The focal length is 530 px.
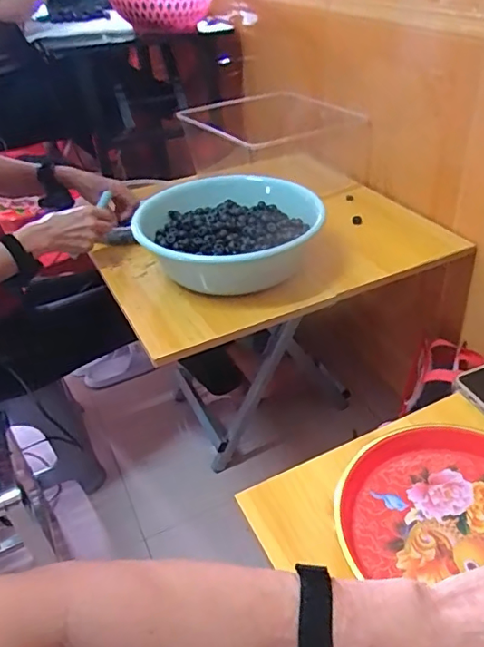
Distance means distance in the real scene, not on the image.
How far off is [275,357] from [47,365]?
1.366ft

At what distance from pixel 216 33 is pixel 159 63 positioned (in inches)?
8.12

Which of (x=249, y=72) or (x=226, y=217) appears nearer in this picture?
(x=226, y=217)

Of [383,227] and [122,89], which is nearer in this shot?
[383,227]

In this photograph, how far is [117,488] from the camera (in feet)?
3.559

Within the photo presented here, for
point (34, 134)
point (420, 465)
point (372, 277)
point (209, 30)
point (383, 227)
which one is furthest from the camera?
point (34, 134)

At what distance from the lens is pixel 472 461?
526mm

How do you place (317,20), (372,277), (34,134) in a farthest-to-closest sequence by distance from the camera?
(34,134), (317,20), (372,277)

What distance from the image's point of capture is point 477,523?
0.473 metres

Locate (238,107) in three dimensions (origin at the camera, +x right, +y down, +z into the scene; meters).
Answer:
(-0.004, -0.462, 1.156)

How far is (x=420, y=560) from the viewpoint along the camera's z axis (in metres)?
0.450

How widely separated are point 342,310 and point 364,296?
0.235 feet

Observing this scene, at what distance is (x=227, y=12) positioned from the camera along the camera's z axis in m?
1.286

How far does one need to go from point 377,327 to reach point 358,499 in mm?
962

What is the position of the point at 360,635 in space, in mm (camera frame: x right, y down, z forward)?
(74, 195, 318)

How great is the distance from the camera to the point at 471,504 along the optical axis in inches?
19.25

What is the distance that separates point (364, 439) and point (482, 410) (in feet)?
0.485

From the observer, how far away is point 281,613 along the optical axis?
319mm

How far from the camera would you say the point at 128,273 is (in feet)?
2.859

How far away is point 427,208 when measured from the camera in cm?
92.7

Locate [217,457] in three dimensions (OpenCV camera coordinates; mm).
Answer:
(-48, 280, 1096)

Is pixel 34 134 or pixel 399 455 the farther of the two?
pixel 34 134

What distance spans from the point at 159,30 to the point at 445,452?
106.1 centimetres
